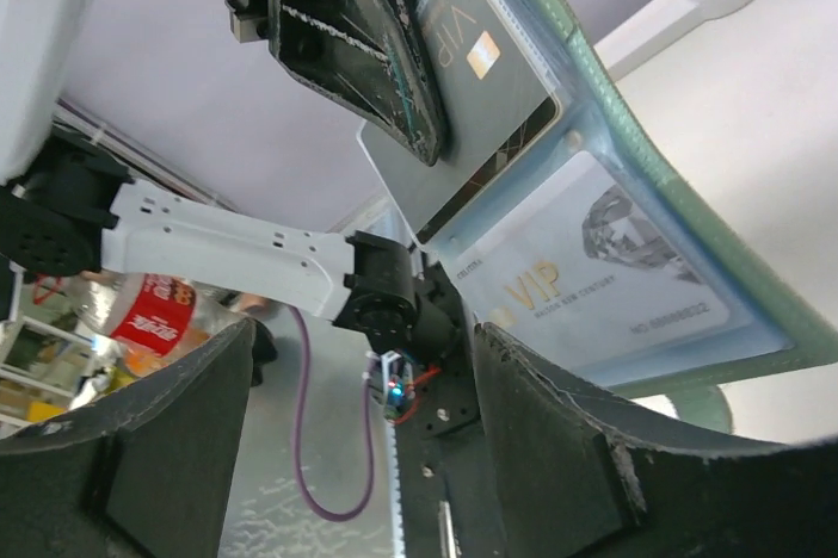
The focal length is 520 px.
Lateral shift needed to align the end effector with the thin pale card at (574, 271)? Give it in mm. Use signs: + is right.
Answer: +61
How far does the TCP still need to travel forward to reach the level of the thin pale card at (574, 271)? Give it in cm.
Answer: 1.2
